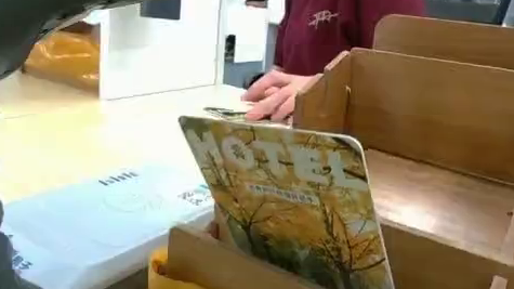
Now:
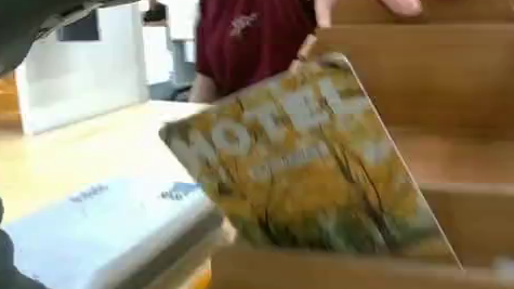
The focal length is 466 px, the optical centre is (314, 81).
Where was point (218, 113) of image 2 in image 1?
moved
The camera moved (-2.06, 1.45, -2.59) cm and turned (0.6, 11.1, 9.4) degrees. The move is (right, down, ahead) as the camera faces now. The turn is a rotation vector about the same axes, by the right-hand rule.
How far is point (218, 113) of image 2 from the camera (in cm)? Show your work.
Match in image 1: it moved, so can't triangulate
Depth by eye: about 10.8 cm
